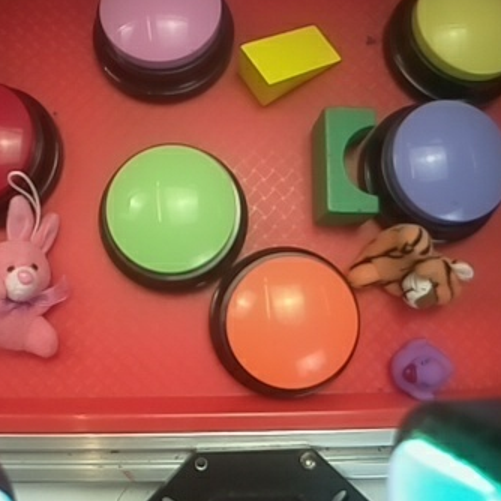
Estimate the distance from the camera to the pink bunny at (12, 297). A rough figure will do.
28 centimetres
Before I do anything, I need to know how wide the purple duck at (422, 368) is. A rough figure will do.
3 centimetres
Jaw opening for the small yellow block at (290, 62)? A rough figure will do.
3 centimetres
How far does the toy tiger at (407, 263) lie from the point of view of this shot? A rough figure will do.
28 centimetres
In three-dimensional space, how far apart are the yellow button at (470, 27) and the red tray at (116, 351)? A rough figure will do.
28 centimetres
